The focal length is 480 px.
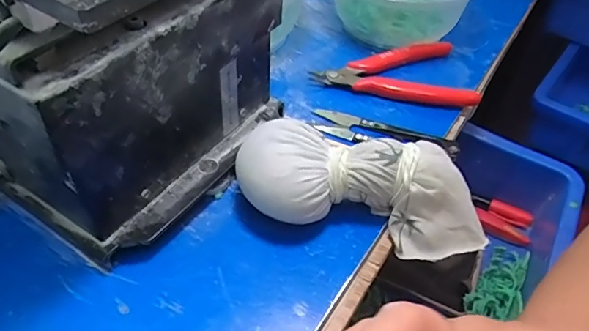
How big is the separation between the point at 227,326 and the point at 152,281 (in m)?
0.047

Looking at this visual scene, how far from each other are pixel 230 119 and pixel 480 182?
282 millimetres

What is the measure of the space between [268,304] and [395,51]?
23.6cm

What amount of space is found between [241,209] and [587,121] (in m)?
0.455

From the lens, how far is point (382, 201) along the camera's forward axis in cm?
27.2

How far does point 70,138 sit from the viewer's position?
0.635 ft

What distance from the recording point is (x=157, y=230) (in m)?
0.256

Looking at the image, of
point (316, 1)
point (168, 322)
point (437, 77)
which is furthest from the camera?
point (316, 1)

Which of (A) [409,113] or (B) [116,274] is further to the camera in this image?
(A) [409,113]

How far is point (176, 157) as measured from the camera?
27.1 centimetres

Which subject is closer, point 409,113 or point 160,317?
point 160,317

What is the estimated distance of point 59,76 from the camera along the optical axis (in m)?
0.182

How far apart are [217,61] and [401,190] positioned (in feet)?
0.406

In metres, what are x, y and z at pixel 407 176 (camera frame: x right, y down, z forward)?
(0.062, 0.006, 0.262)

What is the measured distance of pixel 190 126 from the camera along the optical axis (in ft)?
0.884

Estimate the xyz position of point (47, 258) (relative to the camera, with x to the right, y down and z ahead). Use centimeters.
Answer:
(-13.3, 5.0, 25.6)

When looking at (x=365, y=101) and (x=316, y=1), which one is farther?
(x=316, y=1)

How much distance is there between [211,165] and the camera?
0.288 metres

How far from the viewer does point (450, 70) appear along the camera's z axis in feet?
1.278

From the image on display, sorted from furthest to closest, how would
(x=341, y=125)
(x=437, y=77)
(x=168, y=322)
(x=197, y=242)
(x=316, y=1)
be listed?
1. (x=316, y=1)
2. (x=437, y=77)
3. (x=341, y=125)
4. (x=197, y=242)
5. (x=168, y=322)

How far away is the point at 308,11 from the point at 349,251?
26.4 centimetres

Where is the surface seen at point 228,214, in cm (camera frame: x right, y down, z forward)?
(-3.9, 2.9, 28.3)

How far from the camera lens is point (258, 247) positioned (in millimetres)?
267
